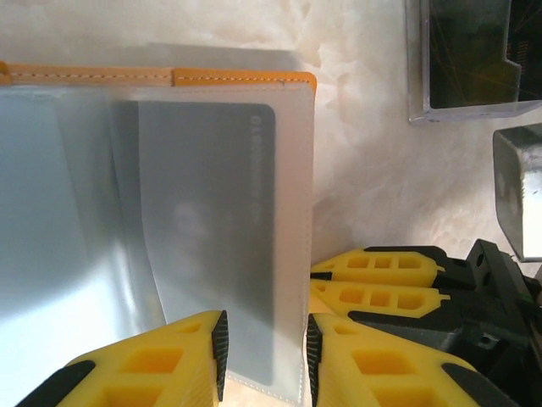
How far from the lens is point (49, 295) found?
0.356 ft

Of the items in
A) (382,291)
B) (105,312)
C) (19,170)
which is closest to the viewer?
(19,170)

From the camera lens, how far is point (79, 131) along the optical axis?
97 millimetres

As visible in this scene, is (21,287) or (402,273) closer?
(21,287)

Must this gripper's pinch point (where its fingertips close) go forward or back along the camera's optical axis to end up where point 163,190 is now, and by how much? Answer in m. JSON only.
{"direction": "forward", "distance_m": 0.019}

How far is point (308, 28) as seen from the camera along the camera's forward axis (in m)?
0.137

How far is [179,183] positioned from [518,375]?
5.30 inches

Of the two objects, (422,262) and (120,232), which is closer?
(120,232)

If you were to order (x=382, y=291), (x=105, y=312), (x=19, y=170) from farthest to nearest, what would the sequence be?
1. (x=382, y=291)
2. (x=105, y=312)
3. (x=19, y=170)

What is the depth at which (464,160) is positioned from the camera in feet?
0.773

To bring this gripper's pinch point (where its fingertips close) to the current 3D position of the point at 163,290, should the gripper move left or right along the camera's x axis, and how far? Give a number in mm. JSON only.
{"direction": "left", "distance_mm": 39}

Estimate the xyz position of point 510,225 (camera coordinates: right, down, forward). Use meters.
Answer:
(0.093, 0.007, 0.125)

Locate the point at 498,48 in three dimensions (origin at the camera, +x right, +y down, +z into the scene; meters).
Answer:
(0.107, -0.072, 0.151)

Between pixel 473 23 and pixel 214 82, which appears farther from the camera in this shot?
pixel 473 23

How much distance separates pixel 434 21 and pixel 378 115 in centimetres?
5.1

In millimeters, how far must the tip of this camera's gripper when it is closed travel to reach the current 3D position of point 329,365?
30

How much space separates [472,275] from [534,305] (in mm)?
24

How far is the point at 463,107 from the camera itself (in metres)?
0.172

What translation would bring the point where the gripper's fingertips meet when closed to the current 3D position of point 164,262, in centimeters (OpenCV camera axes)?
(-3.7, -1.4, 2.7)

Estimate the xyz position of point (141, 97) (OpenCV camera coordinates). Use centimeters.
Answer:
(-3.8, -3.3, 10.1)

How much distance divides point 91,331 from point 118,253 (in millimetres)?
31

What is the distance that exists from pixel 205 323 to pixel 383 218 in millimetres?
147

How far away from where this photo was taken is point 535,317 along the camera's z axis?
12.5 centimetres

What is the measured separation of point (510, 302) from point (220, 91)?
13.1 centimetres

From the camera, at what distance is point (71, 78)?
9.4cm

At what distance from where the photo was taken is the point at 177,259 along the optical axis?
0.397 ft

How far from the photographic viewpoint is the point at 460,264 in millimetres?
156
